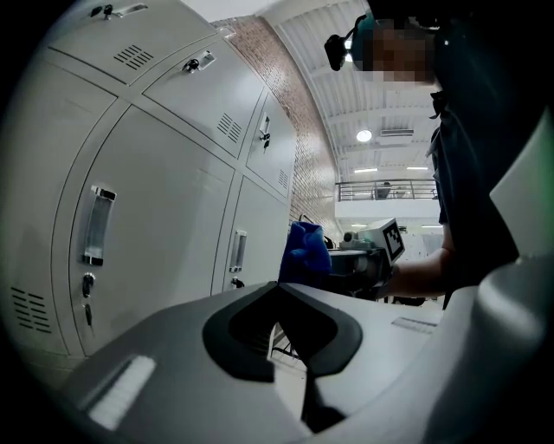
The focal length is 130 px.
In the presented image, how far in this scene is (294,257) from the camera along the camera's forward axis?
128 millimetres

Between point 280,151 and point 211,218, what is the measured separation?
0.417 meters

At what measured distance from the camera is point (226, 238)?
0.962 feet

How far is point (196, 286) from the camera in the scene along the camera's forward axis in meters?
0.223

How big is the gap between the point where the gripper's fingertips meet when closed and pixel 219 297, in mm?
57

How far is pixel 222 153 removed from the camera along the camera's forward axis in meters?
0.276

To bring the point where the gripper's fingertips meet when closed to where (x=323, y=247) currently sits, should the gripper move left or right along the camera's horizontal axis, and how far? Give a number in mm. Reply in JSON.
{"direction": "right", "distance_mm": 42}

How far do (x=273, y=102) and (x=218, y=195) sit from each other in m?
0.526

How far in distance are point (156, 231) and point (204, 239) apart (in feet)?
0.310

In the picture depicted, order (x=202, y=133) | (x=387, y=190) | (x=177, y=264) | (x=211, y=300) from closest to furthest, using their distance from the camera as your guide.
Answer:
(x=211, y=300) < (x=177, y=264) < (x=202, y=133) < (x=387, y=190)

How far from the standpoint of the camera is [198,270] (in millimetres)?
230

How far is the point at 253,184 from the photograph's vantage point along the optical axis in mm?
370

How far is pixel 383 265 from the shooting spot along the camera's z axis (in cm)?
15.7

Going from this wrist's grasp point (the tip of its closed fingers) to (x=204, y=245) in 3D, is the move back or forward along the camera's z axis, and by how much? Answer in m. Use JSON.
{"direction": "forward", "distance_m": 0.135}

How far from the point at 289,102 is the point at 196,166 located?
2300 mm

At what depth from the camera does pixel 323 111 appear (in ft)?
10.946

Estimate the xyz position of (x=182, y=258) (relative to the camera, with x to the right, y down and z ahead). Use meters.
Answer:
(-0.174, 0.070, 0.203)

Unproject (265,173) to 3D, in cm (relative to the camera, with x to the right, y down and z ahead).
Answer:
(-4.0, -15.5, 42.0)

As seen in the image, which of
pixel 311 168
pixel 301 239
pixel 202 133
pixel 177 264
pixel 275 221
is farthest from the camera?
pixel 311 168

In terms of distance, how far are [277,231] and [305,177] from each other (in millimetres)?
1873

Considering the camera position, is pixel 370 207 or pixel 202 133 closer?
pixel 202 133

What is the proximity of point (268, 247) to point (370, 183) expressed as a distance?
19.792 feet

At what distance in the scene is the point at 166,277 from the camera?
0.175 metres

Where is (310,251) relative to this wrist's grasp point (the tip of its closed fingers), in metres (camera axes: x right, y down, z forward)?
(0.027, -0.021, 0.026)

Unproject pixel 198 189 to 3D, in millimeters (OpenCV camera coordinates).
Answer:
(-156, -61, 232)

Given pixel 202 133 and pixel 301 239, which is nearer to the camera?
pixel 301 239

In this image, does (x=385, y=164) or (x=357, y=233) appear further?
(x=385, y=164)
